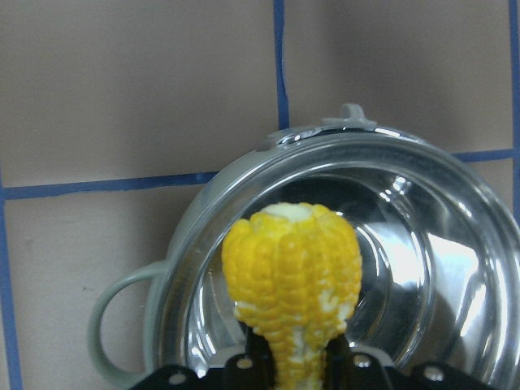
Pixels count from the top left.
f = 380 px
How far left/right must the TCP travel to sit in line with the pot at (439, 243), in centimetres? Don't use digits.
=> Right: twelve centimetres.
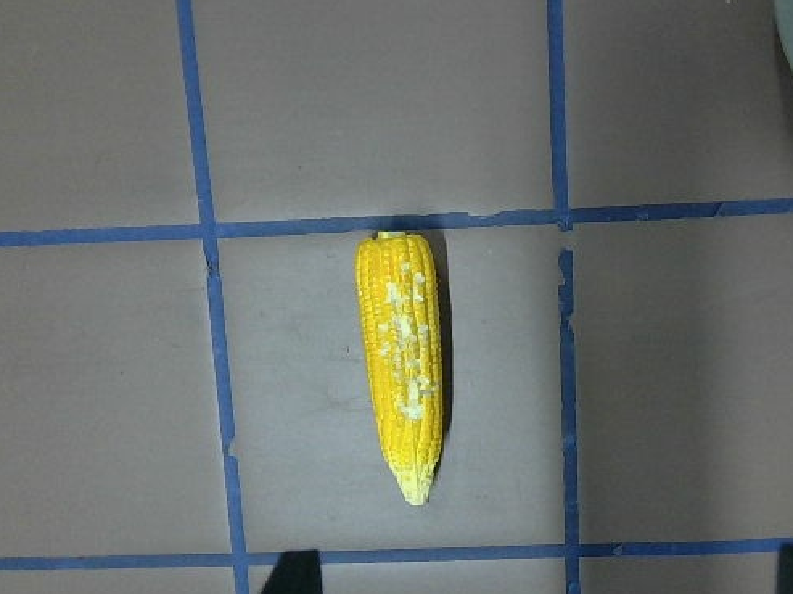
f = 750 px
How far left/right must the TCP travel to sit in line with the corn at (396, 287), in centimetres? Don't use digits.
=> Left: seven centimetres.
